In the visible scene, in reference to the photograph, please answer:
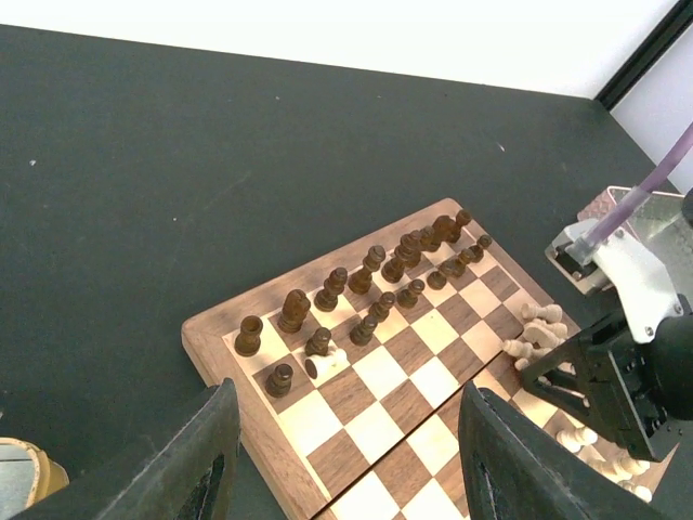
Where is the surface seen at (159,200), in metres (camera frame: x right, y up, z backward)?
(-0.159, 0.052, -0.357)

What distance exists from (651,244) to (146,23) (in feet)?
2.203

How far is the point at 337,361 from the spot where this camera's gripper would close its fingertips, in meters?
0.193

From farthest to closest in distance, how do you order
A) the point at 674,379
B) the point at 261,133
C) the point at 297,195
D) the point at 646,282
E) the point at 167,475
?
the point at 261,133, the point at 297,195, the point at 646,282, the point at 674,379, the point at 167,475

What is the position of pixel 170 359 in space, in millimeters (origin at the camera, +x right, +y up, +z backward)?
(-120, -65, -286)

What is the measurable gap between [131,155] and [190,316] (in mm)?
171

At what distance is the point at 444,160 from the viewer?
0.510m

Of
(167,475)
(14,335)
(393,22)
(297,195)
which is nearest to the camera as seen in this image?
(167,475)

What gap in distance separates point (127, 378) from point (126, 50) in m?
0.372

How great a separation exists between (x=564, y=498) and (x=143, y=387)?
0.901 ft

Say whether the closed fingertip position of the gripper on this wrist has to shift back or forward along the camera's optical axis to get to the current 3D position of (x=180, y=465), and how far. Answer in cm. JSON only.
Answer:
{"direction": "back", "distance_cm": 3.1}

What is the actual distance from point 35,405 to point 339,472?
0.184 m

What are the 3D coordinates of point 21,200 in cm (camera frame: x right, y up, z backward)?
(-24.9, 4.7, -32.0)

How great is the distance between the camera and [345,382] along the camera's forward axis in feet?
0.941

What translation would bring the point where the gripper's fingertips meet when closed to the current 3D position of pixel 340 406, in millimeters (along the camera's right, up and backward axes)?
(-6, -61, -181)

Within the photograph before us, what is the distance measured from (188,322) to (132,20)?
1.315ft

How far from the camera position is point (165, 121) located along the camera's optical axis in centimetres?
41.2

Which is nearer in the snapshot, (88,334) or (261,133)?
(88,334)

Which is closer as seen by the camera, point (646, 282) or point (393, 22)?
point (646, 282)

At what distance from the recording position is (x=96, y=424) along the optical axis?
0.826ft

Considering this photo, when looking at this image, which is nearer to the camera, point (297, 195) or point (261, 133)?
point (297, 195)

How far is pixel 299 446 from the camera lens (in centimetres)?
25.5

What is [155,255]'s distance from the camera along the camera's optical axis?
0.327 m

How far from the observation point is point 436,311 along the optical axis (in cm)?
34.4

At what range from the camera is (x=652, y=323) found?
0.761ft

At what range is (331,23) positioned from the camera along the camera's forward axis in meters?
0.545

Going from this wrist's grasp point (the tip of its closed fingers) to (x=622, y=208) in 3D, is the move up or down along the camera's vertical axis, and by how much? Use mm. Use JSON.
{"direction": "up", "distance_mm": 63}
